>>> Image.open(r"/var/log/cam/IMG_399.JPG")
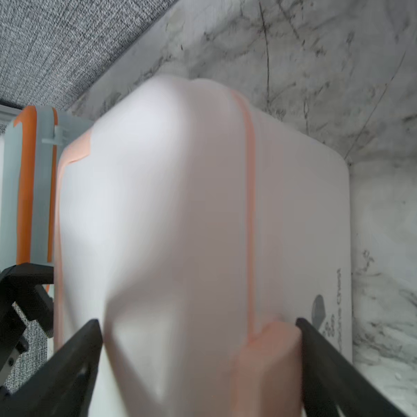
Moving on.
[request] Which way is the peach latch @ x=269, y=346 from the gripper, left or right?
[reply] Looks like right.
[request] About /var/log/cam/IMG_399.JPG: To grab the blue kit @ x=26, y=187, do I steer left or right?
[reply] Left!
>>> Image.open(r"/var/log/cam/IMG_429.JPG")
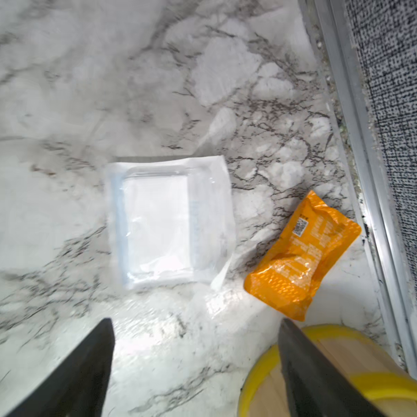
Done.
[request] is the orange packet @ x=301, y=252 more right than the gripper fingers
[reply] yes
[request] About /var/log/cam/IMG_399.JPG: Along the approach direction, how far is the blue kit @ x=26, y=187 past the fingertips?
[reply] That'd be 0.179 meters.
